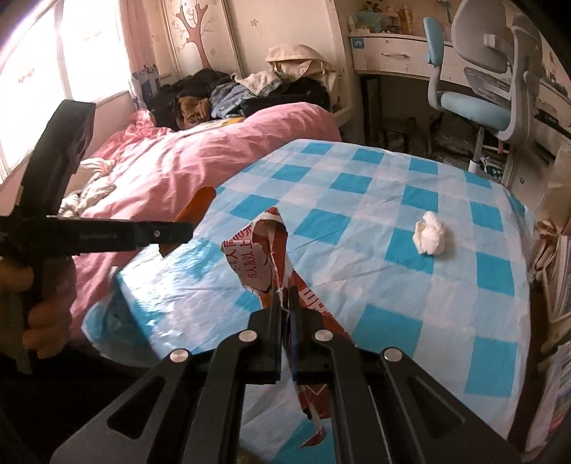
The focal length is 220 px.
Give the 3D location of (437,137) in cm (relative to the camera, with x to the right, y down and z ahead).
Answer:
(87.8, -59.2, 94.0)

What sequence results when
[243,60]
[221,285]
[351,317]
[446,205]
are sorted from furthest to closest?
1. [243,60]
2. [446,205]
3. [221,285]
4. [351,317]

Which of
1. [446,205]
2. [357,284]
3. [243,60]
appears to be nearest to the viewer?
[357,284]

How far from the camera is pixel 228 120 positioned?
0.71 m

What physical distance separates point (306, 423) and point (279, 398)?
2.8cm

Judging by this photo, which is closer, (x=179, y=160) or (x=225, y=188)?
(x=225, y=188)

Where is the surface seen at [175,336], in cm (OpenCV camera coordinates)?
(-10.4, 9.1, 17.5)

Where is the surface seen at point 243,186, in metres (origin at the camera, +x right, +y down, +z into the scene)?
(-0.070, -0.091, 0.361)

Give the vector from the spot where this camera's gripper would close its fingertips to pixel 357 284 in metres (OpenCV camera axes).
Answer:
(0.064, 0.004, 0.062)

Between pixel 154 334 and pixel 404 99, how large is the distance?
1590 millimetres

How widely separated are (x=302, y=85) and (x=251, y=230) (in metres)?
0.92

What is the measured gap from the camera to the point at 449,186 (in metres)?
0.27

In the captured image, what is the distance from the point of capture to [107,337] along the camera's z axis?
21.5cm

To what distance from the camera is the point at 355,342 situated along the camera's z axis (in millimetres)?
151

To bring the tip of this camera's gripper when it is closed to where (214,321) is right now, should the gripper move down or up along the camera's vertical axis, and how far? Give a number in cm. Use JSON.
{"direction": "down", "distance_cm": 3.8}

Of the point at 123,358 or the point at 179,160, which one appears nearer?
the point at 123,358

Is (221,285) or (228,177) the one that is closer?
(221,285)

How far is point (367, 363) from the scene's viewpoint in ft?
0.22

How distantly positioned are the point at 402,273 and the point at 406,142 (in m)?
1.17

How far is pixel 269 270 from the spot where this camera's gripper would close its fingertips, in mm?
21

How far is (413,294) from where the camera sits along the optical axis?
169mm

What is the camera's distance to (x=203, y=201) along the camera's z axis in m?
0.19

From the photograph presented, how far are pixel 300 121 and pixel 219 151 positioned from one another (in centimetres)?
25.4

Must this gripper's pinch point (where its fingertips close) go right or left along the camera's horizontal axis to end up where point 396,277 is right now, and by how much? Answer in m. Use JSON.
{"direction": "right", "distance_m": 0.104}

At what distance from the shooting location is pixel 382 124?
1157mm

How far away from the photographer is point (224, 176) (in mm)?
392

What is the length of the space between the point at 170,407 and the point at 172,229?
0.14m
